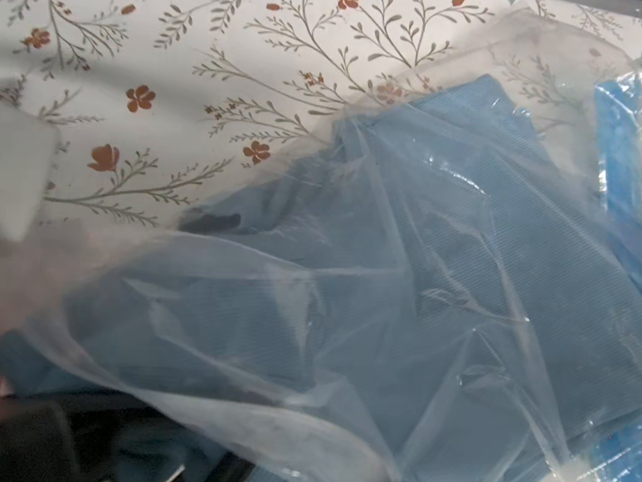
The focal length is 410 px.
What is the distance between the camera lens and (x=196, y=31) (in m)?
0.296

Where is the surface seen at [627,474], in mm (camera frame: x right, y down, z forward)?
(148, 106, 168)

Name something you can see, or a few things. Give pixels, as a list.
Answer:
- vacuum bag (309, 323)

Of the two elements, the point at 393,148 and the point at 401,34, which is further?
the point at 401,34

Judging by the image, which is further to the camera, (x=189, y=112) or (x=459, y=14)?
(x=459, y=14)

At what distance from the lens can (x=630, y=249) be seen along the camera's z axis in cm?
20.6

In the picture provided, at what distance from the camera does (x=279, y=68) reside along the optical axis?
28.4cm

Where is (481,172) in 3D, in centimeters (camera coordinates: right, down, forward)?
(10.1, -4.0, 24.6)

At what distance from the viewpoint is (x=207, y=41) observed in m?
0.293

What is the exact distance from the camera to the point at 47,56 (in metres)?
0.290

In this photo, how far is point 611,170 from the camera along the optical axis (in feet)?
0.794

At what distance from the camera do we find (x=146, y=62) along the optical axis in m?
0.287

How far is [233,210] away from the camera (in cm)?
24.6

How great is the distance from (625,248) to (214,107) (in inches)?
10.04

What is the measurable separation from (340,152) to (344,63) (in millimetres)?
64

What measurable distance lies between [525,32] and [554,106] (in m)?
0.063

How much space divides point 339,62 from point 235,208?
0.118 metres

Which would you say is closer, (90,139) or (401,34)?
(90,139)
